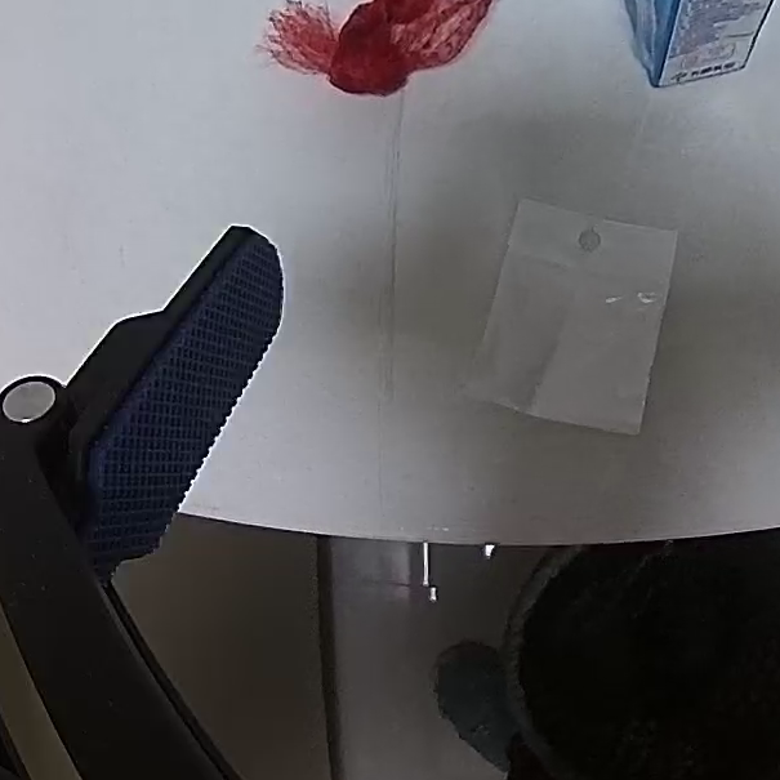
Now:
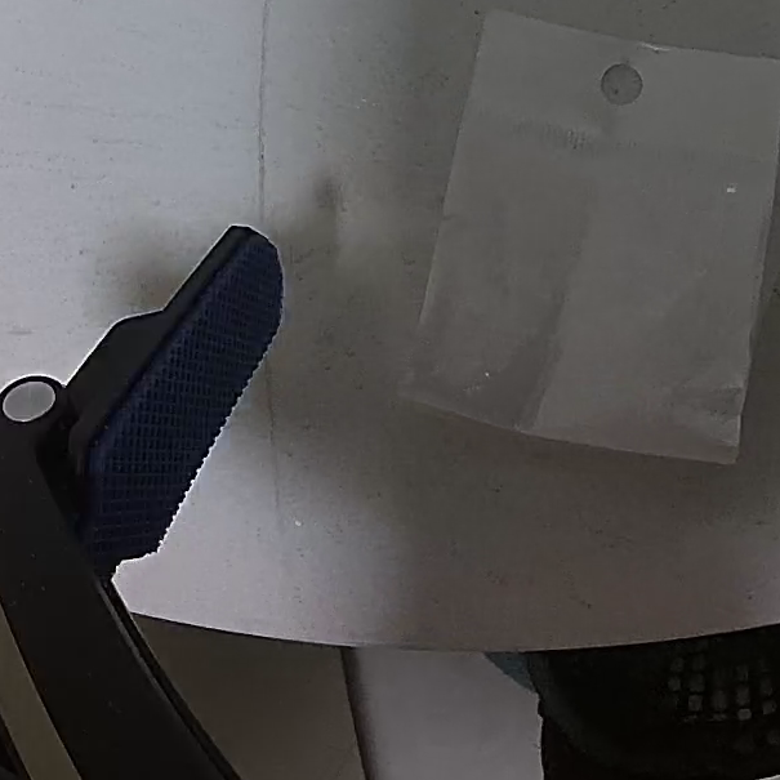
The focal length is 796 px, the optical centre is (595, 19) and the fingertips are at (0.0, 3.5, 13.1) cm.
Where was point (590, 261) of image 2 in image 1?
[567, 328]
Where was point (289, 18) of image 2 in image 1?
[406, 194]
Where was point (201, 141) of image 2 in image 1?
[346, 273]
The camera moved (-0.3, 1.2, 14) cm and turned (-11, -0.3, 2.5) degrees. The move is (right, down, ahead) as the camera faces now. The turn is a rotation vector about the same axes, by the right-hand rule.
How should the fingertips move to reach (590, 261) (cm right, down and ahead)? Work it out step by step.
In image 1: (567, 328)
Lens distortion: too large to triangulate
Depth by eye ≈ 14.3 cm
Right of the camera ≈ -0.1 cm
Down from the camera ≈ 4.5 cm
Offset = (right, down, depth) - fingertips = (-0.1, 4.5, 14.3) - (0.0, 3.5, 13.1) = (-0.1, 1.0, 1.2) cm
If I closed now, would that point be between the fingertips? maybe
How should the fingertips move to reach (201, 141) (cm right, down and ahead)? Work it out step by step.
In image 1: (346, 273)
Lens distortion: too large to triangulate
Depth by eye ≈ 14.7 cm
Right of the camera ≈ -8.1 cm
Down from the camera ≈ 2.5 cm
Offset = (right, down, depth) - fingertips = (-8.1, 2.5, 14.7) - (0.0, 3.5, 13.1) = (-8.1, -1.0, 1.6) cm
If I closed now, would that point be between the fingertips? no
